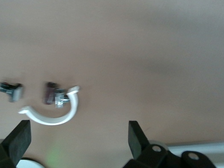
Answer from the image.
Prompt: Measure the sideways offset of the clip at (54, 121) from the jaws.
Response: For the clip at (54, 121): 10.2cm to the left.

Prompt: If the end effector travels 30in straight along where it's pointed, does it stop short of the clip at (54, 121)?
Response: no

